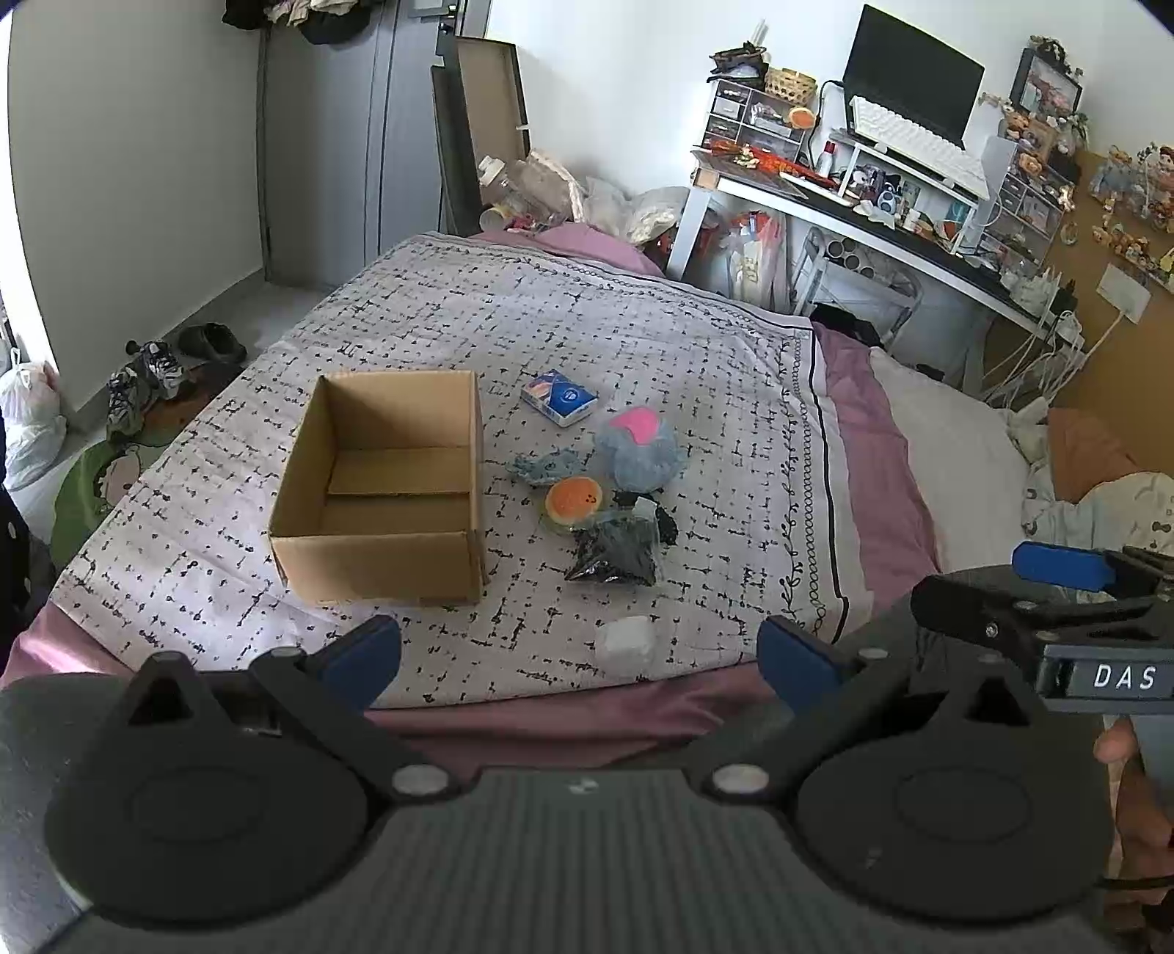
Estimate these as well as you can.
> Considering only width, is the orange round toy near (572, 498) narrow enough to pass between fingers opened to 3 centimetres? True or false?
false
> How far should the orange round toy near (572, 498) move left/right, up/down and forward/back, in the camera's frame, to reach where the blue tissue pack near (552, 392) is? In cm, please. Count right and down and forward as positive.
(-2.5, -11.6, 11.3)
